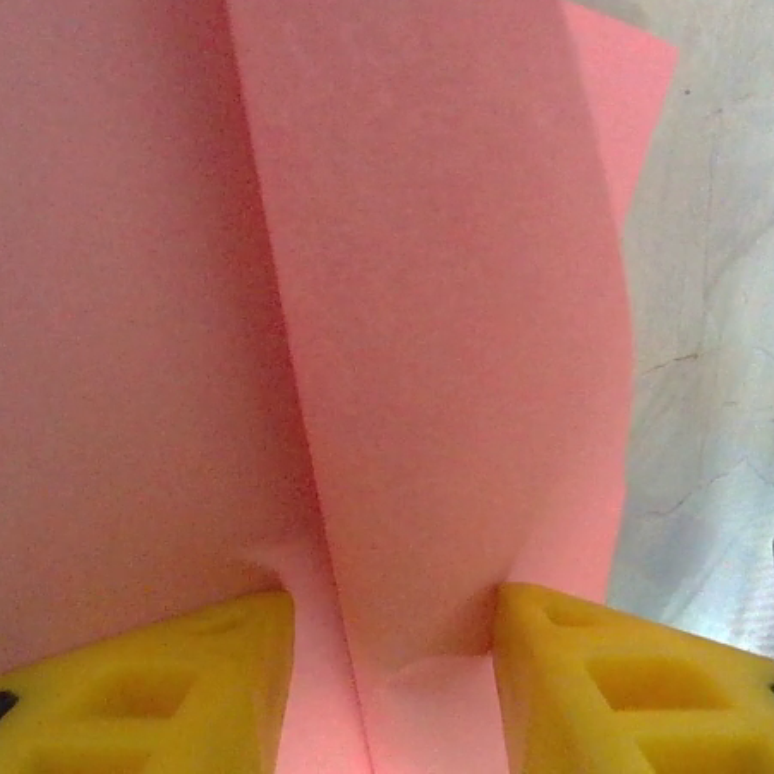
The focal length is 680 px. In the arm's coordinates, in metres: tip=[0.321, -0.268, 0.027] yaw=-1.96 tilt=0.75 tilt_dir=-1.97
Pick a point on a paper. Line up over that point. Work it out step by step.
Paper: at (48, 294)
Where the gripper would land: (383, 616)
Offset right in the picture ≈ -0.031 m
Offset up in the picture ≈ 0.053 m
Picture right, in the arm's axes = (cos(yaw), sin(yaw)) = (cos(-1.96), sin(-1.96)) = (-0.379, -0.925)
Picture up, in the arm's axes = (-sin(yaw), cos(yaw)) = (0.925, -0.379)
Move = offset right × picture right + offset up × picture up = -0.031 × (-0.379, -0.925) + 0.053 × (0.925, -0.379) = (0.061, 0.009) m
Goal = tip + move = (0.321, -0.268) + (0.061, 0.009) = (0.382, -0.259) m
Length of the move = √(0.061² + 0.009²) = 0.062 m
Already lined up (within 0.02 m)? 0.062 ≥ 0.02, so no
